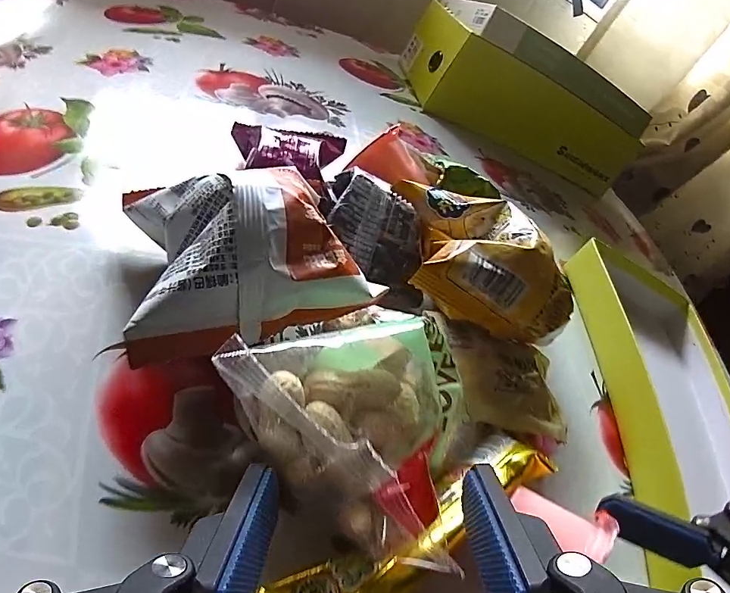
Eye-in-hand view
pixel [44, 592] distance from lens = 58 mm
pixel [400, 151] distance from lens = 263 mm
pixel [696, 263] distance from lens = 858 mm
